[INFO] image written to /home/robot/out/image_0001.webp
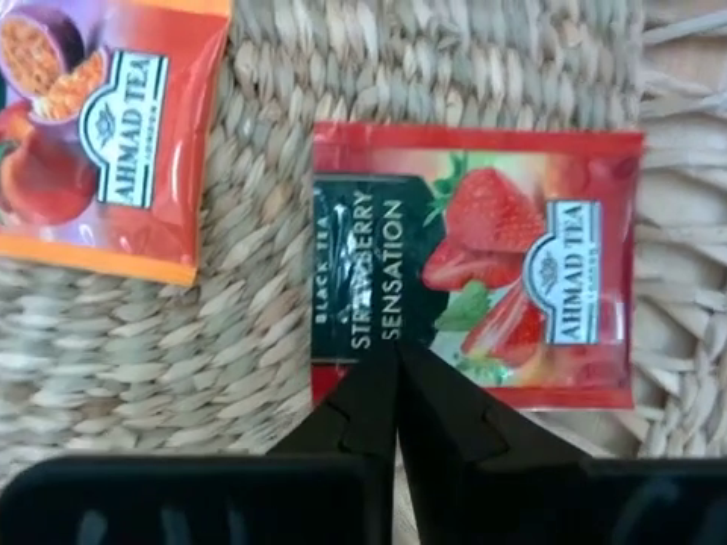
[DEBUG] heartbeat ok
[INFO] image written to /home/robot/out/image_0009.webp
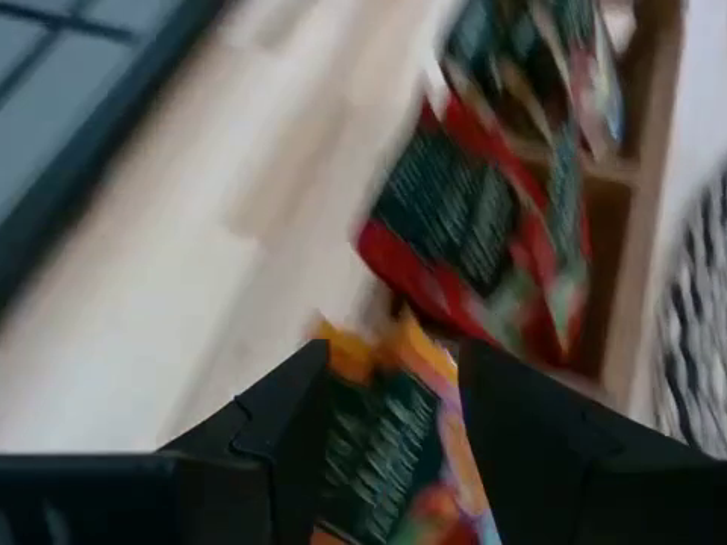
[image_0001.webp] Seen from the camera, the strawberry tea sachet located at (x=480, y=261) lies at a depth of 4 in.
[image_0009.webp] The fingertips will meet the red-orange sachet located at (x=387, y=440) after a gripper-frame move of 0 in to the left, 1 in down and 0 in forward.
